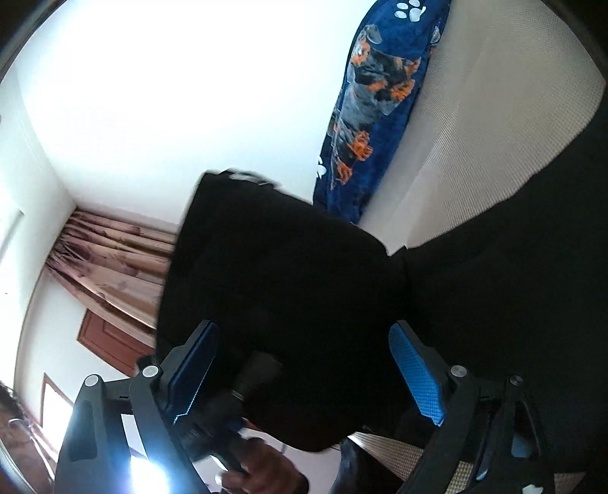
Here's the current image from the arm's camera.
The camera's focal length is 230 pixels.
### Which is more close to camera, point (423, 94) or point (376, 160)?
point (423, 94)

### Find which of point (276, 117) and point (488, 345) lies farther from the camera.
point (276, 117)

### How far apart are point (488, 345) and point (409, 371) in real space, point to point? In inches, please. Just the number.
3.5

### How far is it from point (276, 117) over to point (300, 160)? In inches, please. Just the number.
7.1

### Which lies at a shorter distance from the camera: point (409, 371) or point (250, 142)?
point (409, 371)

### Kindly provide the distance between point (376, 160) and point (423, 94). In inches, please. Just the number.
8.2

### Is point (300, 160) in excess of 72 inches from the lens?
No.

